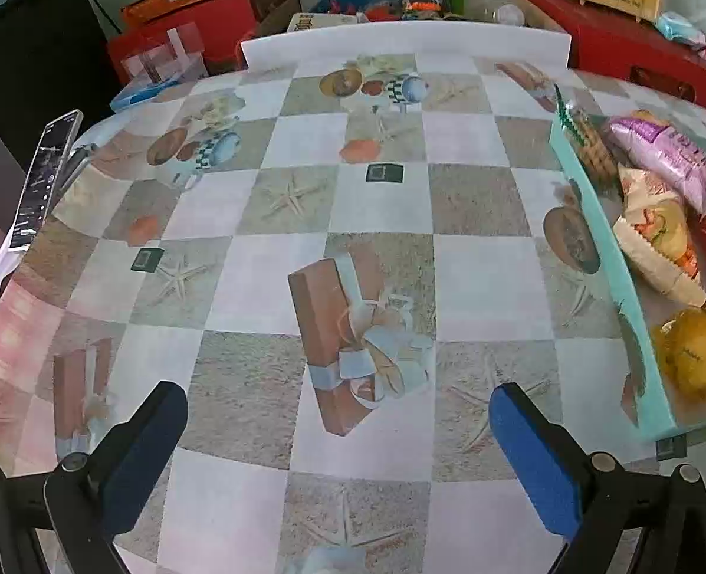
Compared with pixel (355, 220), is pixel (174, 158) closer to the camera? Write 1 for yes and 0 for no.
0
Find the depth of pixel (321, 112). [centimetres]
The camera's distance to pixel (321, 112) comes out to 28.5 centimetres.
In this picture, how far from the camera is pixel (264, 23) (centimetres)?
Looking through the camera, pixel (264, 23) is about 41.4 centimetres away.
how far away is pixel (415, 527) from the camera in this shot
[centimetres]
From the lens, pixel (415, 527) is about 12.4 centimetres away.
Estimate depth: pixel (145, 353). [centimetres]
Measured from the camera, pixel (145, 353) is 18.4 centimetres away.
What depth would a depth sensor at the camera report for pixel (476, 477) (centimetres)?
Pixel (476, 477) is at a depth of 13.2 centimetres.
